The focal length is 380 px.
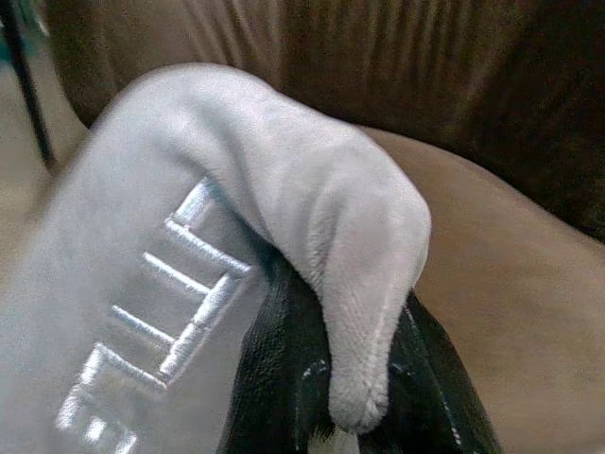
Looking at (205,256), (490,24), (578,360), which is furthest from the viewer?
(490,24)

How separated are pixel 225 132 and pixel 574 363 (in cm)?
35.0

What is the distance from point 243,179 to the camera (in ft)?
0.307

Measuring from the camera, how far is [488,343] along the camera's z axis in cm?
30.7

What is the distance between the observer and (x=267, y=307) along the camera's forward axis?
0.216 ft

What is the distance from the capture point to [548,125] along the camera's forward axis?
532 millimetres

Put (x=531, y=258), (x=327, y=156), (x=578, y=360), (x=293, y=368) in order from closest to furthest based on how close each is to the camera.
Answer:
(x=293, y=368) → (x=327, y=156) → (x=578, y=360) → (x=531, y=258)

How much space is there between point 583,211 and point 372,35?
393 millimetres

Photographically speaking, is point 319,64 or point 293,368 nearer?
point 293,368

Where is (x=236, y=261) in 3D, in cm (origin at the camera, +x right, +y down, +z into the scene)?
(-1.8, 1.0, 10.6)

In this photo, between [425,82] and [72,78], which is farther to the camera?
[425,82]

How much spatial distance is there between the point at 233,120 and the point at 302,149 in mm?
23

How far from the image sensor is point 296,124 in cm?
9.5

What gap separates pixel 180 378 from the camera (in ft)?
0.355

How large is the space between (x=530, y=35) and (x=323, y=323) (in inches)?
25.58

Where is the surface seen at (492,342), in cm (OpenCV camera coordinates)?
(15.3, 9.5, 30.8)

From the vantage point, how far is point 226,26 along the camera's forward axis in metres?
0.545

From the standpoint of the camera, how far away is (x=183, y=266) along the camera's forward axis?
10.4 cm

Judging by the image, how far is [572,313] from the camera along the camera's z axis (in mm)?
345

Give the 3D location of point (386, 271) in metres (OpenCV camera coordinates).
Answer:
(0.013, 0.008, 0.062)

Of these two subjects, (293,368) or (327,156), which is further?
(327,156)

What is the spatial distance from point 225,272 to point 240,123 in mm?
41

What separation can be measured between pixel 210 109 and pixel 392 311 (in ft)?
0.241
